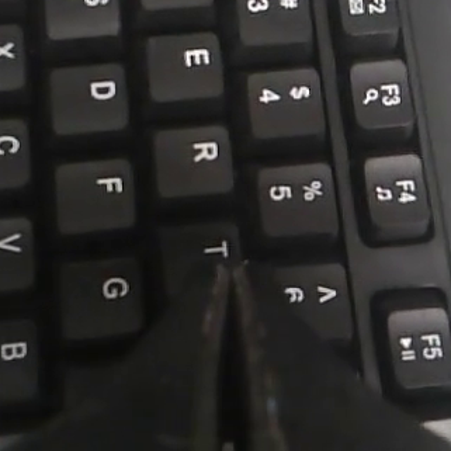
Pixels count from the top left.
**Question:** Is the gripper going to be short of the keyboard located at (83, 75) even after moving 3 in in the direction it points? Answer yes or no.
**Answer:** no

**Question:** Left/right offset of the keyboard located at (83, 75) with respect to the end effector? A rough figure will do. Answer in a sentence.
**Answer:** The arm's lateral step to align the jaws with the keyboard located at (83, 75) is 1 in to the left.

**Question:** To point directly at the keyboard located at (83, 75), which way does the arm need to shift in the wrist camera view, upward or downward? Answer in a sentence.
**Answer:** Per the wrist feed, pointing the jaws at the keyboard located at (83, 75) needs a move up.

